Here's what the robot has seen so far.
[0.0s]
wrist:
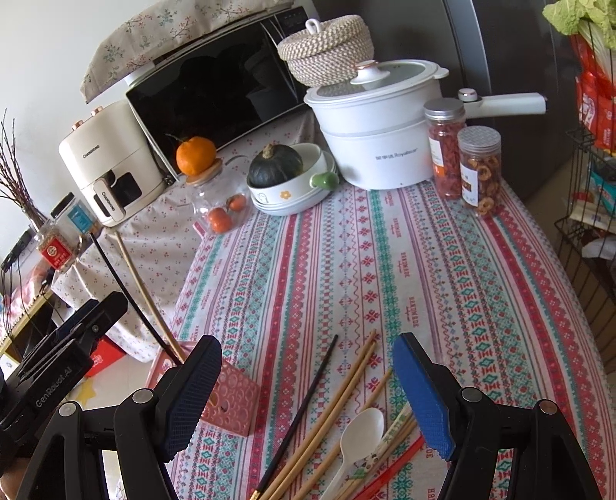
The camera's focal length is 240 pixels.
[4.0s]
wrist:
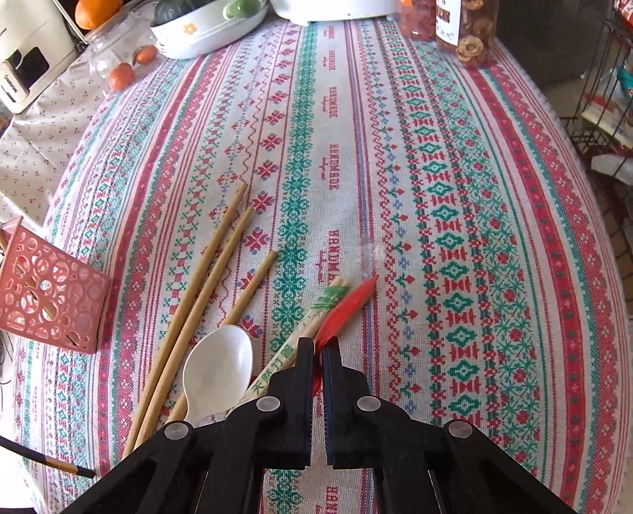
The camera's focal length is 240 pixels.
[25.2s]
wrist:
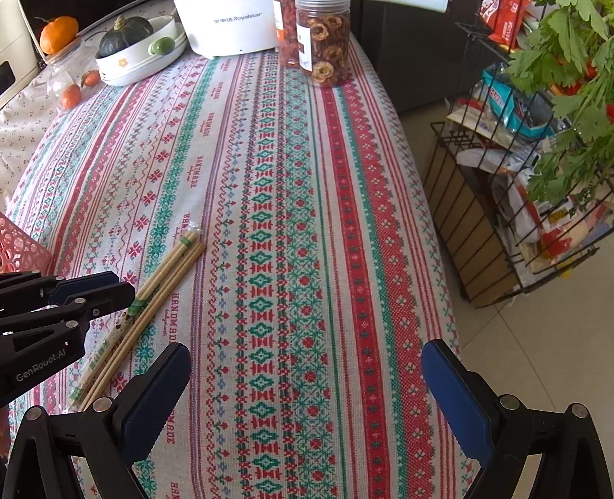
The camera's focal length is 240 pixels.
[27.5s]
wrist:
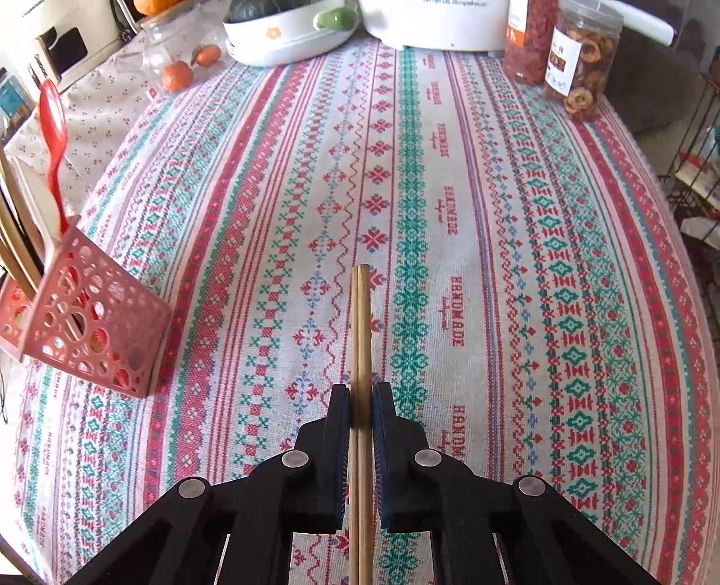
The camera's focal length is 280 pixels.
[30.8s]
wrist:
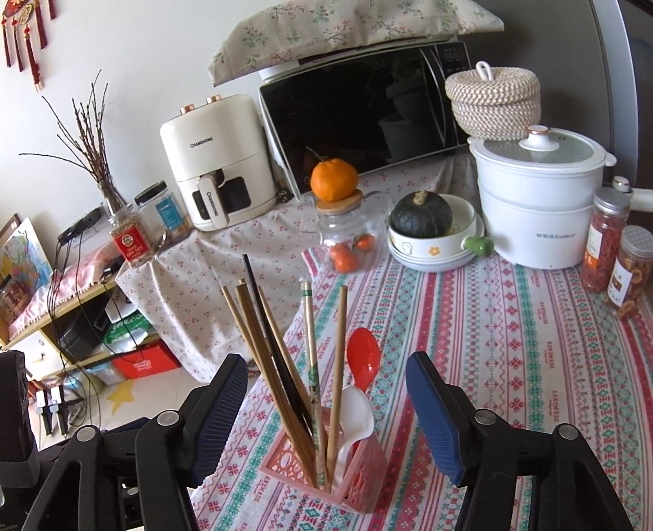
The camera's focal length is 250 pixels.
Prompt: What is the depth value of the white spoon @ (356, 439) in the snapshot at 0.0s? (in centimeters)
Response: about 22 cm

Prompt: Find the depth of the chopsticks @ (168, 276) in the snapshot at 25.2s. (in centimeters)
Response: about 21 cm

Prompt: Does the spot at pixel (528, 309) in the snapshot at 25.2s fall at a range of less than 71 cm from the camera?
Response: yes

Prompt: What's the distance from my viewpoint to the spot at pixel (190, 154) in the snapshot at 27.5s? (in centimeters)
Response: about 27 cm

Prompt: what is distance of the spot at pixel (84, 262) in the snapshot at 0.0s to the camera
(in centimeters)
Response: about 62 cm

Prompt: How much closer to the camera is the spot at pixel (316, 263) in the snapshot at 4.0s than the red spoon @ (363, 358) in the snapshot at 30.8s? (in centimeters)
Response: 5 cm

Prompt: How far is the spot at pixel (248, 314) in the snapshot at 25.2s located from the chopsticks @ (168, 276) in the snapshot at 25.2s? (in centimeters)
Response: about 7 cm

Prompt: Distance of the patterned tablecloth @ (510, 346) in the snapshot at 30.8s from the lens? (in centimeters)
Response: about 33 cm

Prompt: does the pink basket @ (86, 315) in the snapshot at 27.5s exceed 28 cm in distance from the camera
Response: no

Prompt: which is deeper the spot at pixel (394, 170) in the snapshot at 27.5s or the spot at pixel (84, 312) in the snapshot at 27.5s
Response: the spot at pixel (394, 170) in the snapshot at 27.5s

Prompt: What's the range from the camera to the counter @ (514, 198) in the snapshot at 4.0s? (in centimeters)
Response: about 15 cm

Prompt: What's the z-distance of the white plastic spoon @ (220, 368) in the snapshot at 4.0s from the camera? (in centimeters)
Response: about 14 cm

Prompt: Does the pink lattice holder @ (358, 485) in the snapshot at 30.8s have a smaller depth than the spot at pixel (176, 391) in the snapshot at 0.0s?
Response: no

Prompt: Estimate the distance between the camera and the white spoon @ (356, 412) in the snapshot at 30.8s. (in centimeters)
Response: about 20 cm

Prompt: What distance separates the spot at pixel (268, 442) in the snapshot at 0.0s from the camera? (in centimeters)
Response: about 26 cm

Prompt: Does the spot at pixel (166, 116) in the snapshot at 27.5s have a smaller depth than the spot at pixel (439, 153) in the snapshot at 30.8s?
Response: yes

